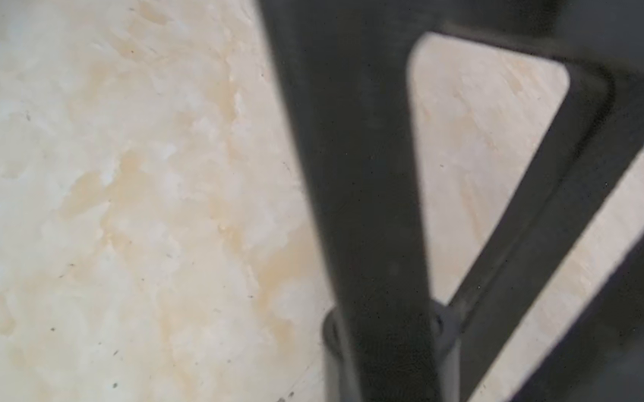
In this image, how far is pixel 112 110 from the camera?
0.279 metres

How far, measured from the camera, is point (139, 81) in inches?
11.62

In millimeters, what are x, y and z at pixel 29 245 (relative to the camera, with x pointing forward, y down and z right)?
(232, 17, -121)

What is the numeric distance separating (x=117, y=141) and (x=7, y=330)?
0.316ft

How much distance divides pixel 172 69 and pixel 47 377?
167mm

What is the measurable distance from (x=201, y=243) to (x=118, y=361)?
6.3 cm

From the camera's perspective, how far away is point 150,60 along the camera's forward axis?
305 millimetres

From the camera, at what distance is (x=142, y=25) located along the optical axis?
12.38 inches

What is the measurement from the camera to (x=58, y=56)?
0.918ft

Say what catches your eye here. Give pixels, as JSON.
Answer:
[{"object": "black lipstick", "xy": [446, 331]}]

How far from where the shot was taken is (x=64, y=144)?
259 mm

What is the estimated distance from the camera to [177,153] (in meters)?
0.284

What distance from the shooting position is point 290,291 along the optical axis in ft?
0.900

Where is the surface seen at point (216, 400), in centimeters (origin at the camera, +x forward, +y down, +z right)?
(23.4, 8.1, -4.4)

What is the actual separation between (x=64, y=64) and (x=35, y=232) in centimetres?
9.0
